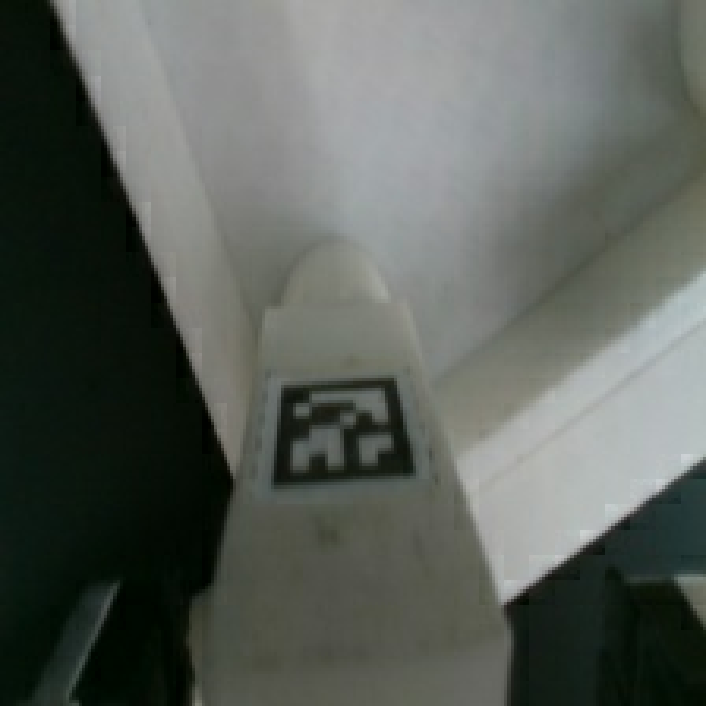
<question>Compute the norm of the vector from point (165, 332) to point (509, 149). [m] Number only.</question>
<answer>0.096</answer>
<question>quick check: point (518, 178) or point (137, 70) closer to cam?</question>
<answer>point (137, 70)</answer>
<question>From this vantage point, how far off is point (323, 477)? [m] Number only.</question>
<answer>0.071</answer>
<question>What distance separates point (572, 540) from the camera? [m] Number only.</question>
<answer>0.126</answer>
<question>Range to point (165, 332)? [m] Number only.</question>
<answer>0.136</answer>
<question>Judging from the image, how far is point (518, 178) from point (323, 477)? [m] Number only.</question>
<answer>0.087</answer>
